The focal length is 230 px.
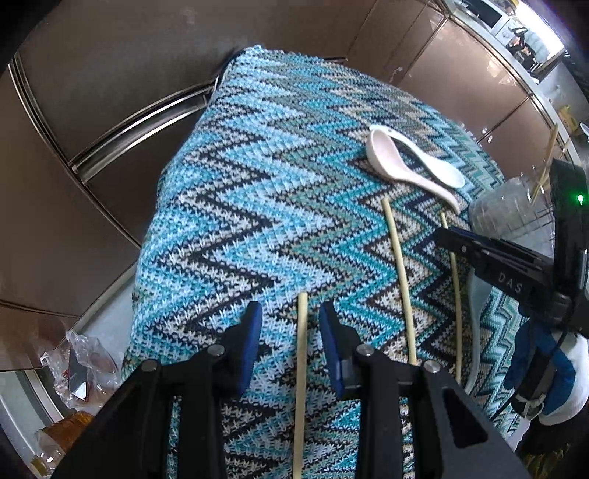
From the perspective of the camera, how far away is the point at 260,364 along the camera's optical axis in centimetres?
11.9

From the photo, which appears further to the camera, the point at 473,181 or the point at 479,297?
the point at 473,181

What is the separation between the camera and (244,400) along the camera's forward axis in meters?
0.11

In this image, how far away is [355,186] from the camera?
17.7 cm

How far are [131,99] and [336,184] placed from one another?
24.6 cm

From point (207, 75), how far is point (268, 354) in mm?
321

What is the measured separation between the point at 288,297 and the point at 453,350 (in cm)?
16.7

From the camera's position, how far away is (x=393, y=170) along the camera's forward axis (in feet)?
0.60

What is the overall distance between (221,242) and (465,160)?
1.240ft

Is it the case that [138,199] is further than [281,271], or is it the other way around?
[138,199]

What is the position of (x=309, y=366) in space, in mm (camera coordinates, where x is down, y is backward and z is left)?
(73, -126, -11)

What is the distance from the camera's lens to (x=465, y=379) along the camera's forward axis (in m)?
0.14

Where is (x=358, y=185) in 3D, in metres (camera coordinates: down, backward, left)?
(-0.052, -0.178, -0.055)

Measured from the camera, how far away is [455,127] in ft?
0.96

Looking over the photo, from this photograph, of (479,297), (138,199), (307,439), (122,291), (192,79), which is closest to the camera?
(307,439)

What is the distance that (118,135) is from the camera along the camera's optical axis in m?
0.19

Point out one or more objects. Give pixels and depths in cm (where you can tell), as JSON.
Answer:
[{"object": "plastic bag", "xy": [81, 372]}, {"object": "zigzag knit cloth", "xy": [257, 206], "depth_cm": 15.0}]

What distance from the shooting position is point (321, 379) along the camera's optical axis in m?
0.12
